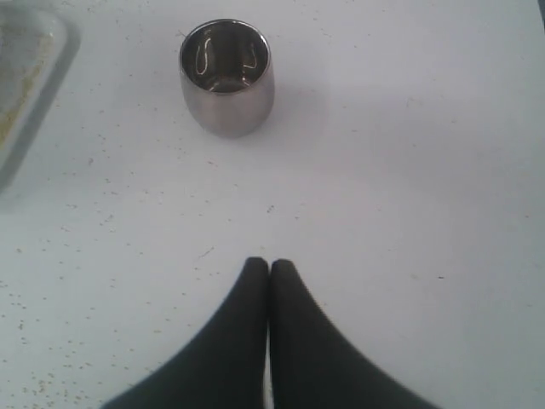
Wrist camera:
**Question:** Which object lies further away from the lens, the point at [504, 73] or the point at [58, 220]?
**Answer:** point at [504, 73]

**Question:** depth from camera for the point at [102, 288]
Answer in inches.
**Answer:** 12.6

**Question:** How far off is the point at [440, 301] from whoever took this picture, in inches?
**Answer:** 12.4

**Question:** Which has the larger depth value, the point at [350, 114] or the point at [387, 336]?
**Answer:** point at [350, 114]

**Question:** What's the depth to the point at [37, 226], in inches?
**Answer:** 13.4

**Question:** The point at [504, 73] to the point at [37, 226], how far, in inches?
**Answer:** 16.9

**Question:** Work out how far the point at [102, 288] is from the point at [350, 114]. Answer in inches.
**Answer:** 9.9

